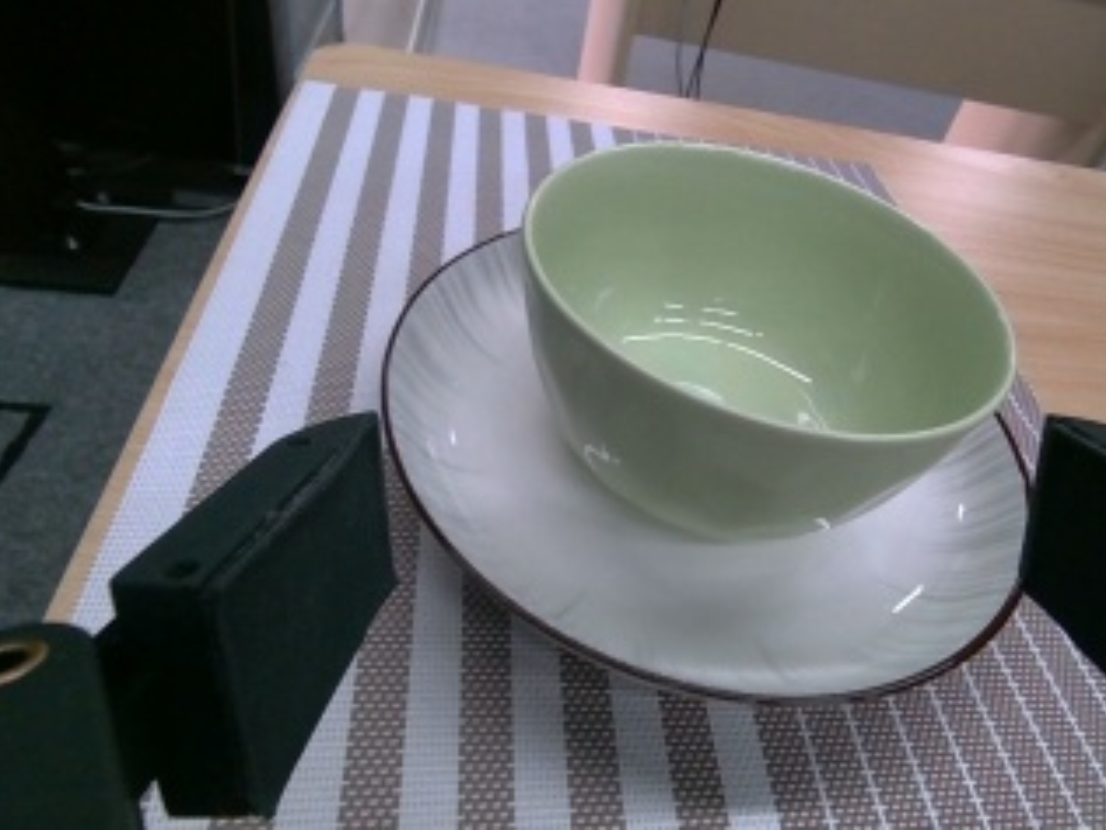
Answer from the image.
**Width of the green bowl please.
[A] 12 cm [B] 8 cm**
A

